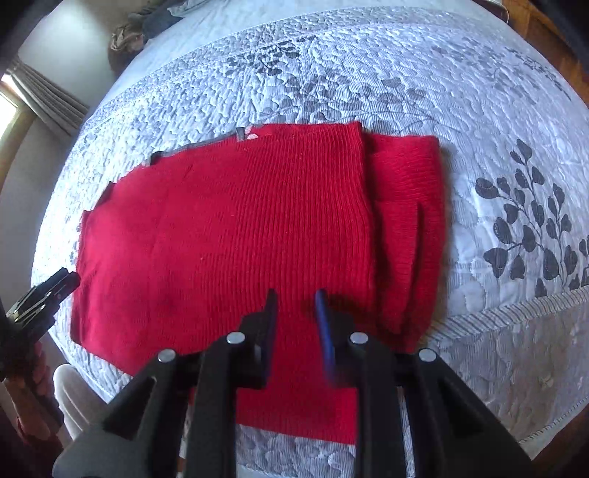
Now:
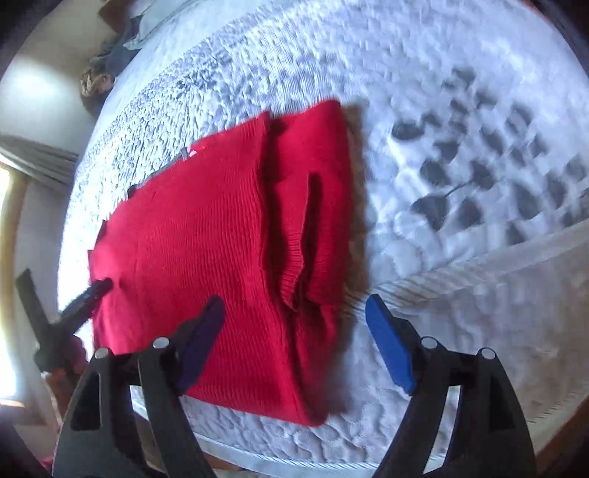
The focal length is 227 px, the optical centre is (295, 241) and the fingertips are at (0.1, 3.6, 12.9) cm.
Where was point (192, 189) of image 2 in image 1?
[252, 177]
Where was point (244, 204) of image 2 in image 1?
[340, 214]
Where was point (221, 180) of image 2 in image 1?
[301, 178]
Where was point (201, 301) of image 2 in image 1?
[257, 306]
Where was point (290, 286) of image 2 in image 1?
[395, 310]
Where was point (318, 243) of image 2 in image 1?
[419, 271]
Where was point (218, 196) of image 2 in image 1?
[297, 195]
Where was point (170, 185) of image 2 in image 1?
[215, 163]
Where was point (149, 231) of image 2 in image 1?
[180, 209]
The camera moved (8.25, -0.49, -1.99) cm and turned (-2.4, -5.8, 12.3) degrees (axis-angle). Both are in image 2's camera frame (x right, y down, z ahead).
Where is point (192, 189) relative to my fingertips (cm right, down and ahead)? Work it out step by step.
Match in image 1: (252, 177)
Lens distortion: too large to triangulate
Depth by eye ≈ 21.0 cm
Right of the camera ≈ -10.5 cm
Down from the camera ≈ -5.3 cm
From the fingertips = (right, down, depth) - fingertips = (-10.5, -5.3, 21.0) - (0.1, 3.6, 12.9) = (-10.6, -8.9, 8.1) cm
Between the fingers? no
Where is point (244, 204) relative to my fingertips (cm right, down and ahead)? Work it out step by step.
Match in image 1: (340, 214)
Lens distortion: small
Corrected for the turn = (340, 214) rotated by (2.4, 5.8, -12.3) degrees = (357, 192)
Shift in x = 357 - 244 = 113 px
Pixels from centre = 357 - 295 = 62 px
Depth = (focal length * move right - pixels from centre * move ahead) / shift = (227 * 8.25 - 62 * (-1.99)) / 113 = (1872.75 - (-123.38)) / 113 = 1996.13 / 113 = 17.7 cm
Right of the camera = (x - centre x) * depth / focal length = (244 - 295) * 17.7 / 227 = -4.0 cm
Down from the camera = (y - centre y) * depth / focal length = (204 - 241) * 17.7 / 227 = -2.9 cm
From the fingertips = (right, down, depth) - fingertips = (-4.0, -2.9, 17.7) - (0.1, 3.6, 12.9) = (-4.1, -6.5, 4.8) cm
Between the fingers? no
